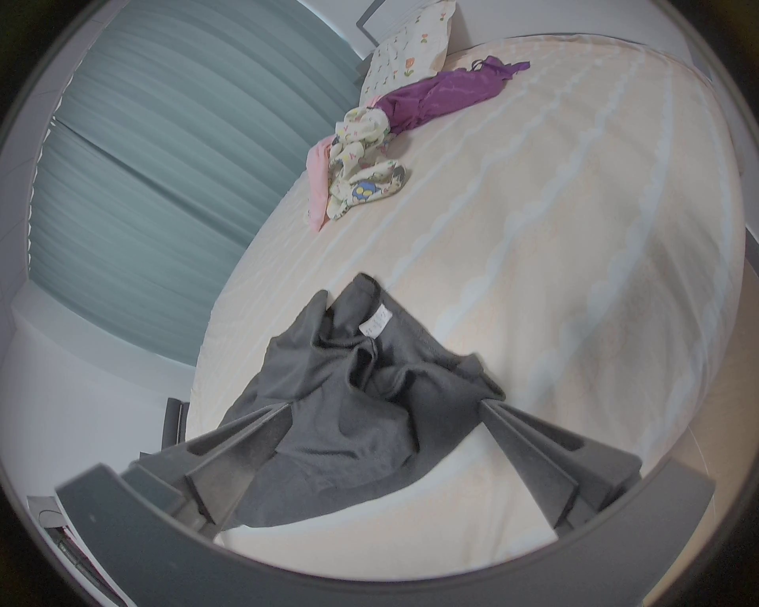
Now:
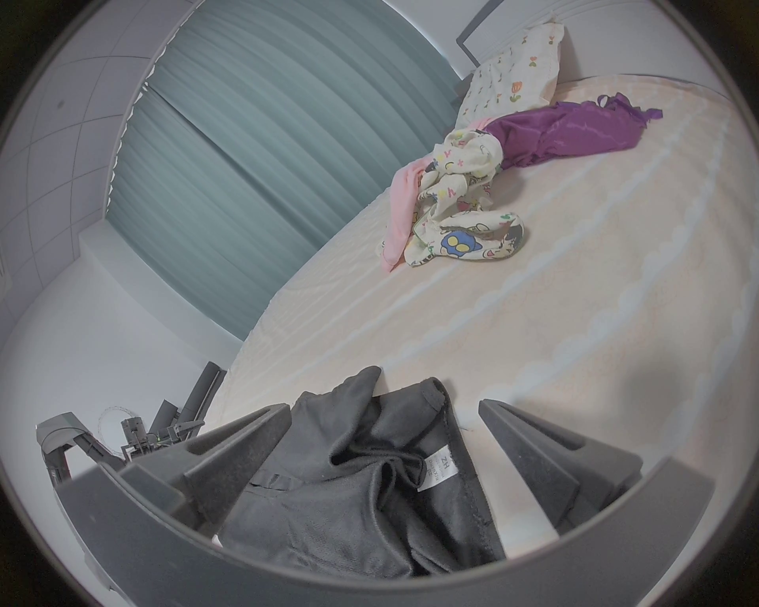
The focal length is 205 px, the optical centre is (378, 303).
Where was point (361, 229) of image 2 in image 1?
[286, 212]
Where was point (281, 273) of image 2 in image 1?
[214, 283]
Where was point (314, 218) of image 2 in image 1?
[236, 218]
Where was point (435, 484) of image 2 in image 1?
[381, 330]
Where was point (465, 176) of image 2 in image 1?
[361, 142]
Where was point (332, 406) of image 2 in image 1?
[299, 325]
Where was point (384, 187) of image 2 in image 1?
[299, 172]
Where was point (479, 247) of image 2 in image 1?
[378, 189]
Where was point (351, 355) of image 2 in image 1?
[302, 296]
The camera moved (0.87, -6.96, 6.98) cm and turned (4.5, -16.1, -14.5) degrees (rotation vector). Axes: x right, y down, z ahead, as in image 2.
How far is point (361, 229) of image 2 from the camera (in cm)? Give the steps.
Match in image 1: (286, 212)
Lens distortion: too large to triangulate
Estimated depth ≈ 74.0 cm
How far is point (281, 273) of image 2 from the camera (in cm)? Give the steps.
Match in image 1: (214, 283)
Lens distortion: too large to triangulate
Estimated depth ≈ 176.2 cm
